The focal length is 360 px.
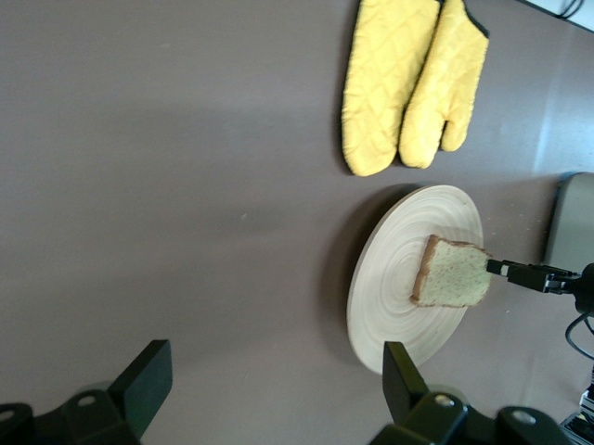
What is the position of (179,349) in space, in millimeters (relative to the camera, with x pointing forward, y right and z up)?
(390, -131, -134)

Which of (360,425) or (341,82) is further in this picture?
(360,425)

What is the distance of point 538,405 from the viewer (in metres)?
1.101

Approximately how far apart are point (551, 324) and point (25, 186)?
3.981 ft

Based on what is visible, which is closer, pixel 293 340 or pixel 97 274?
pixel 97 274

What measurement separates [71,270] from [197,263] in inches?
4.47

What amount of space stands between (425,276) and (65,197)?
0.482m

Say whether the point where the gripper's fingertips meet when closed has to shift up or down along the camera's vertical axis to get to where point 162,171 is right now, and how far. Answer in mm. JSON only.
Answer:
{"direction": "up", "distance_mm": 114}

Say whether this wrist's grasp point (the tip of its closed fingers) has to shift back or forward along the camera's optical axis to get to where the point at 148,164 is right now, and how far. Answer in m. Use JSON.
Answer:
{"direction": "forward", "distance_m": 0.166}

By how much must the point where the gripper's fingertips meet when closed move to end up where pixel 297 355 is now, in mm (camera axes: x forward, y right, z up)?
(325, 7, -114)

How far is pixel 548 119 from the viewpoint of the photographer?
72.7 centimetres

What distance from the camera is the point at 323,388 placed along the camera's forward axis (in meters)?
0.535

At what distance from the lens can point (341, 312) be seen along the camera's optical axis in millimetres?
520

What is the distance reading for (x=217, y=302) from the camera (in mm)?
402

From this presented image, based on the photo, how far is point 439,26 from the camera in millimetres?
464

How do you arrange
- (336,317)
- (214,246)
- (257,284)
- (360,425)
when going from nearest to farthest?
1. (214,246)
2. (257,284)
3. (336,317)
4. (360,425)

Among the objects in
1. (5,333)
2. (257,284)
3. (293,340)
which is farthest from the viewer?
(293,340)

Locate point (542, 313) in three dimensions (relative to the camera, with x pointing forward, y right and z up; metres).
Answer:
(0.947, 0.644, -0.232)

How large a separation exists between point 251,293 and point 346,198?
17.3 cm

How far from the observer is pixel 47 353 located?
31.8 cm

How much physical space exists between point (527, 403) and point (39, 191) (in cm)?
127.8

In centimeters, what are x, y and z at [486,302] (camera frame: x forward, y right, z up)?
(76.2, 39.8, -16.3)

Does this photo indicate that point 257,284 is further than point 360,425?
No

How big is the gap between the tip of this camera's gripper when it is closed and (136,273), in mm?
235

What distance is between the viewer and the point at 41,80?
27.4cm

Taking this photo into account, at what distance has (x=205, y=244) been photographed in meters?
0.379

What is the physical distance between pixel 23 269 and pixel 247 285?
0.211 m
